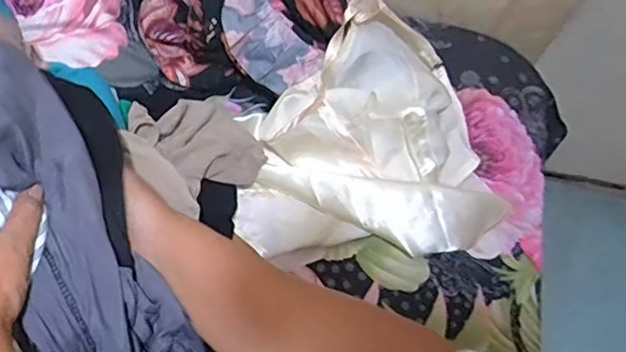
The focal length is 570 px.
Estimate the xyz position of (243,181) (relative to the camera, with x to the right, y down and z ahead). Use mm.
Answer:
(-82, 7, 659)

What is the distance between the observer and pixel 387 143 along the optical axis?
714 millimetres

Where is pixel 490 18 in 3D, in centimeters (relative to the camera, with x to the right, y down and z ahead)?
(25.7, -23.2, 95.4)

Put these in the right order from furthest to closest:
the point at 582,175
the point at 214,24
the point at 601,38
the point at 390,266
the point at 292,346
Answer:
the point at 582,175, the point at 601,38, the point at 390,266, the point at 214,24, the point at 292,346

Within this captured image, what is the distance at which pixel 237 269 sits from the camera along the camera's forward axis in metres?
0.38

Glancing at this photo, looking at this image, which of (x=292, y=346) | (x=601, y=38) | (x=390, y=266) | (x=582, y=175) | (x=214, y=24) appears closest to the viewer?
(x=292, y=346)

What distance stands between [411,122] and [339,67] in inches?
4.13

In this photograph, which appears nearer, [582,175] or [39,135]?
[39,135]

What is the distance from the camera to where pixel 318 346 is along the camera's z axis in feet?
1.15

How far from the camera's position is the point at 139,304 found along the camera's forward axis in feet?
1.23

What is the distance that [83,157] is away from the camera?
386 millimetres

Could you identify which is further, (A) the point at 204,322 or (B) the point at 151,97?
(B) the point at 151,97

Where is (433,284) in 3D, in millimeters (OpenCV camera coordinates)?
(139, 131, 701)

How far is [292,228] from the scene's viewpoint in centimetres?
68.6

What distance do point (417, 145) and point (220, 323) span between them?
0.40 metres

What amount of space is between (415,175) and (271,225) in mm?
181

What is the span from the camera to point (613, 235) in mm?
1520

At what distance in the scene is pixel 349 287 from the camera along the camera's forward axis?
2.226 feet

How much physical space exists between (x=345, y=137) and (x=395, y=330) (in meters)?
0.35

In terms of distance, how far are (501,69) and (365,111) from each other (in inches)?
12.57

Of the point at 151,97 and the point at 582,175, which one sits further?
the point at 582,175

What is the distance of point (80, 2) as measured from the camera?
66.1 cm

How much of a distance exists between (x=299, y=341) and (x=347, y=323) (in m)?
0.03
